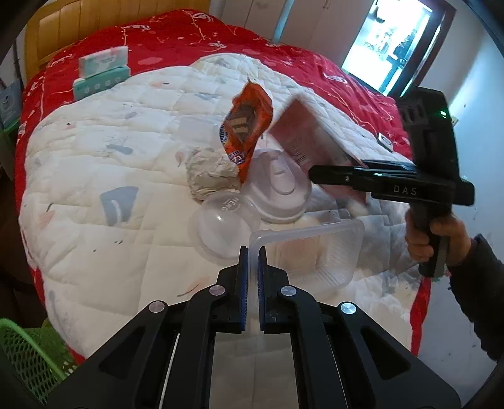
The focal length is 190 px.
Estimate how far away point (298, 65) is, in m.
0.835
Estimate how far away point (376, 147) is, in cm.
41.5
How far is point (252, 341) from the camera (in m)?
0.120
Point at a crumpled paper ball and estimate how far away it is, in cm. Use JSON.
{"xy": [210, 176], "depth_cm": 17.1}
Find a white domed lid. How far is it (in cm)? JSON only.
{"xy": [277, 191], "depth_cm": 20.4}
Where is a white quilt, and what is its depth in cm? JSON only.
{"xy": [94, 157], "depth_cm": 17.5}
